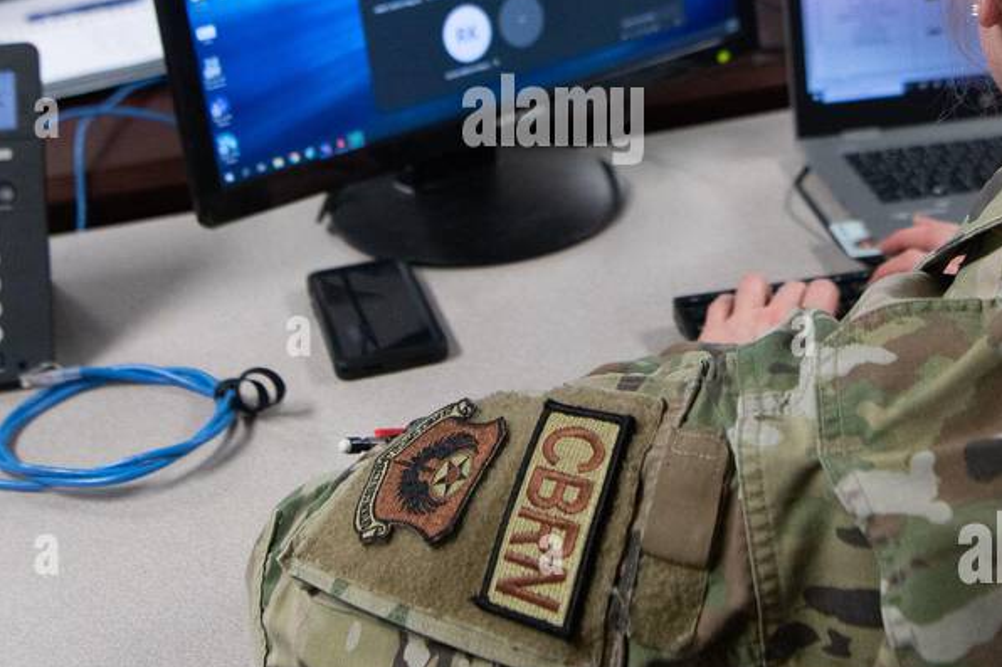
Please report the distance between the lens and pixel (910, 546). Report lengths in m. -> Roughly 0.822 m.
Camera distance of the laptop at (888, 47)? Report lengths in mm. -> Maybe 1503 mm.
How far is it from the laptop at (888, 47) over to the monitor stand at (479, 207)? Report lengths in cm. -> Best guess: 34.4 cm.
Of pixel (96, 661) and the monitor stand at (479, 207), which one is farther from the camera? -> The monitor stand at (479, 207).
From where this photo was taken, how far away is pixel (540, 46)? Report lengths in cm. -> The camera is 146.6 cm from pixel (540, 46).
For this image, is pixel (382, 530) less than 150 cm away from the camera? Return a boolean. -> true
